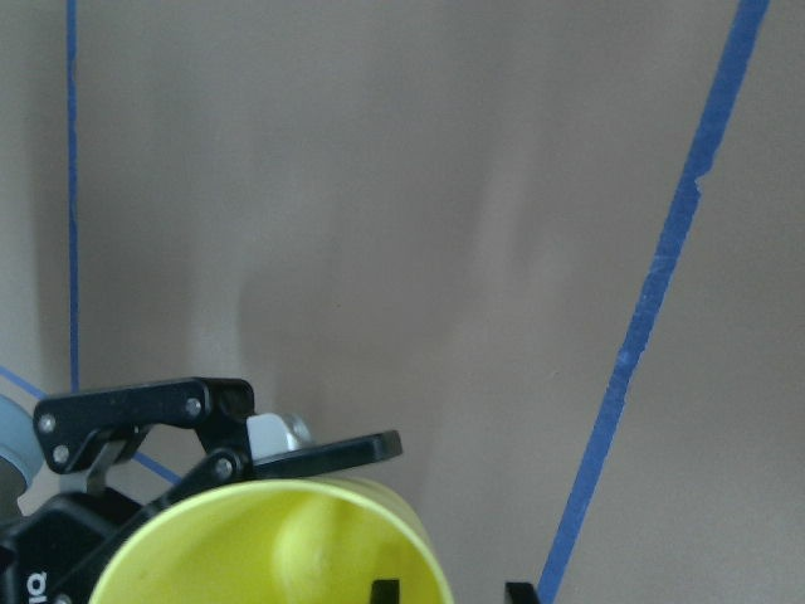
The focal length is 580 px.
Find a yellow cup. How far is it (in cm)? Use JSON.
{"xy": [267, 541], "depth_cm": 19.8}
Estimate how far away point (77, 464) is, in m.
0.187
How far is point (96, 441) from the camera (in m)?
0.189
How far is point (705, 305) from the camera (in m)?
0.240
